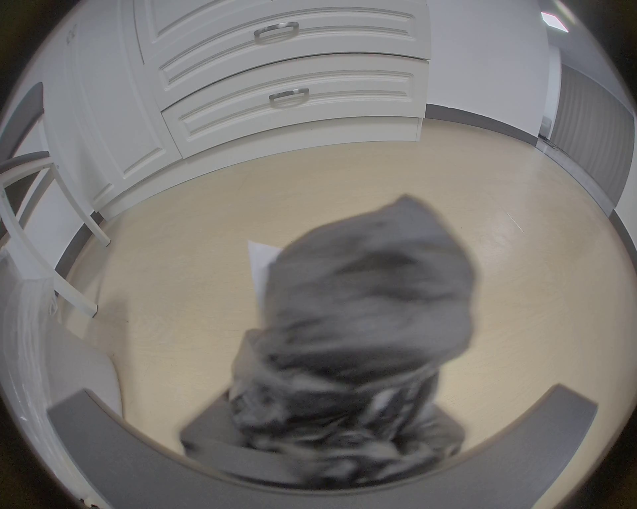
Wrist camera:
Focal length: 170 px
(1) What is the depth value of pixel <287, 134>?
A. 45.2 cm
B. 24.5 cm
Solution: A. 45.2 cm
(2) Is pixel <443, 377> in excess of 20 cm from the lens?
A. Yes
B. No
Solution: B. No
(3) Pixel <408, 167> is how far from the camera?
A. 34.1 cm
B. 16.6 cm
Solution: A. 34.1 cm
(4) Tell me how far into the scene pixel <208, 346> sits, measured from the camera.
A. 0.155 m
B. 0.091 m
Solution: A. 0.155 m
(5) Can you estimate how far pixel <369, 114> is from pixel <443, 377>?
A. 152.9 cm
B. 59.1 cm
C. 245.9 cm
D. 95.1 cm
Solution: B. 59.1 cm
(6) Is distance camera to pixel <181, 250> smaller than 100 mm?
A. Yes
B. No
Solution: B. No
